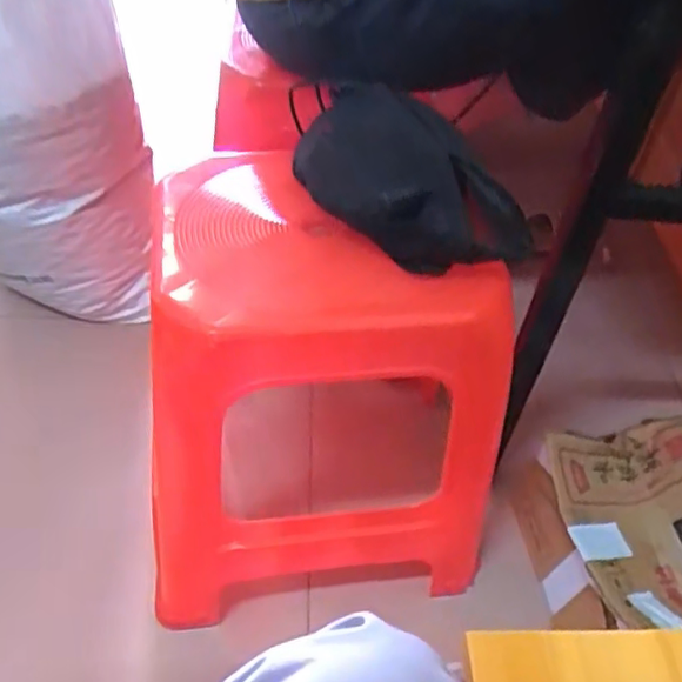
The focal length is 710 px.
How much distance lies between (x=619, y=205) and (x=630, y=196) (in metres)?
0.02

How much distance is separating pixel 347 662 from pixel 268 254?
0.37 meters

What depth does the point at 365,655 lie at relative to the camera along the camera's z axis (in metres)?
0.35

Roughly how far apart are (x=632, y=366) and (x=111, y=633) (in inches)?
41.42

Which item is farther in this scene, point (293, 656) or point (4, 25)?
point (4, 25)

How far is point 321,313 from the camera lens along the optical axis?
0.58 m

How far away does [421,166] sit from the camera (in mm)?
574

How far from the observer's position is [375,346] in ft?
1.92

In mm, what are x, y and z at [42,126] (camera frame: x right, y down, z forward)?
(-367, -264, 875)

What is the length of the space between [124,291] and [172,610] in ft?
1.61

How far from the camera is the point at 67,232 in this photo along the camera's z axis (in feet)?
3.23

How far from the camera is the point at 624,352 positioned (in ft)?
3.88

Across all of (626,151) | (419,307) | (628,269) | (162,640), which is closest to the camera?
(419,307)

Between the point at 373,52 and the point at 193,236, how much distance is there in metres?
0.38

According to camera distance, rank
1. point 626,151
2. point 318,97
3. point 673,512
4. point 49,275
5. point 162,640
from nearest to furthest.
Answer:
point 626,151, point 318,97, point 673,512, point 49,275, point 162,640

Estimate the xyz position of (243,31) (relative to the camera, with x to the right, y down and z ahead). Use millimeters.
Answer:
(-112, -357, 818)

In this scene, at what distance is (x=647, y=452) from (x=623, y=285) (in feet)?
1.13

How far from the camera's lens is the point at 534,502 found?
0.94 meters

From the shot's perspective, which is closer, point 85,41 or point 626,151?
point 626,151

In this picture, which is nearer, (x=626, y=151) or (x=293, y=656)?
(x=293, y=656)

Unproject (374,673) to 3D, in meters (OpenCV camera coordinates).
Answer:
(0.016, 0.161, 0.344)

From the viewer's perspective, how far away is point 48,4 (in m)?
0.77

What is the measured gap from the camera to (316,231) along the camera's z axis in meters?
0.63
